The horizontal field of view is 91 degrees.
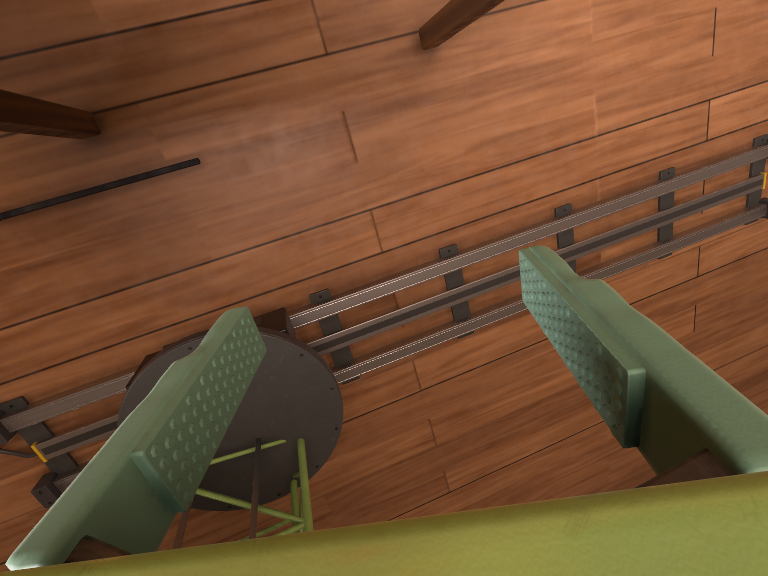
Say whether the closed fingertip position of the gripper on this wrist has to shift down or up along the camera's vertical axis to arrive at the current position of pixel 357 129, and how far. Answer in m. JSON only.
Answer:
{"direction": "up", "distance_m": 0.421}

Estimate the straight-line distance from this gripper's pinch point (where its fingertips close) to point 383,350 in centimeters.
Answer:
106.0

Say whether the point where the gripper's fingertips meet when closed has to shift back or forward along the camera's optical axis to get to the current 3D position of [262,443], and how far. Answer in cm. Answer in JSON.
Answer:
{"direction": "forward", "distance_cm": 75.7}

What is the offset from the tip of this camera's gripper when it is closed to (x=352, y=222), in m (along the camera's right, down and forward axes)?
(-0.089, -0.190, 0.909)

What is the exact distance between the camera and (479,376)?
1.354 m

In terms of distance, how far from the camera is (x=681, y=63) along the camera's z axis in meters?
1.171

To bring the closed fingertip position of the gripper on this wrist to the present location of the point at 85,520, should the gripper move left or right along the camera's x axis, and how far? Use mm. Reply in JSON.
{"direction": "left", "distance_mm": 58}

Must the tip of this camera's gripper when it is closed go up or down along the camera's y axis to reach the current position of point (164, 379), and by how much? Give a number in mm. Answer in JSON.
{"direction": "down", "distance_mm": 21}

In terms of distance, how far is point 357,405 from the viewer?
1254 mm

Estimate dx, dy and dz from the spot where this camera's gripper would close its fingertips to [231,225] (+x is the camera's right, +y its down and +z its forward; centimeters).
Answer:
(-39.6, -16.8, 82.8)

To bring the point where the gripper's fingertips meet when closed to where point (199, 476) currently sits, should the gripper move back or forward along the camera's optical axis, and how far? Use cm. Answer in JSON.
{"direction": "back", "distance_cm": 4.5}

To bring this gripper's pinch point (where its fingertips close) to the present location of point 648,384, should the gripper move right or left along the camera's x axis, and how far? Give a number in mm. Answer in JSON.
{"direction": "right", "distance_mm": 51}

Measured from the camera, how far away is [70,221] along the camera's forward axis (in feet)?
2.881

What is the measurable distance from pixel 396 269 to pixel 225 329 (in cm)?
101.0

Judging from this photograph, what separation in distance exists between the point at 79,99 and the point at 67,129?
170 millimetres

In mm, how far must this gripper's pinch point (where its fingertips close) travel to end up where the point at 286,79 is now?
941

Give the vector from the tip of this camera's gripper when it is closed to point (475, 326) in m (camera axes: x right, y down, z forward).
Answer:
(0.300, 0.120, 1.085)

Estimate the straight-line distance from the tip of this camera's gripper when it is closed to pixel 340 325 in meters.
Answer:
1.000

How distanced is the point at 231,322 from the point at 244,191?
91.1 centimetres

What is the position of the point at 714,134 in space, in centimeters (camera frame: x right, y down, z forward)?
(113.7, -52.8, 129.1)
